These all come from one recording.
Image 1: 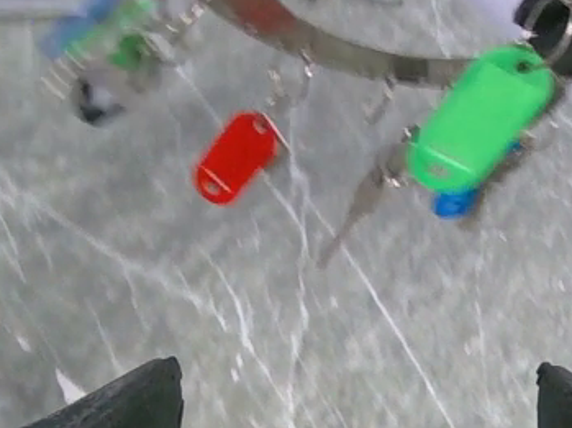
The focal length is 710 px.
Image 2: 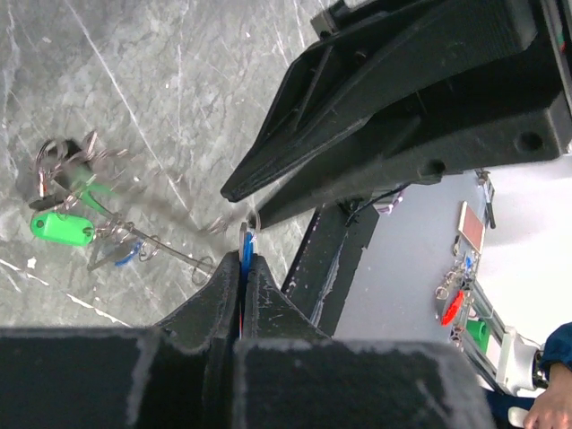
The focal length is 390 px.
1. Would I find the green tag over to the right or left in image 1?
right
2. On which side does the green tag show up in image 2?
left
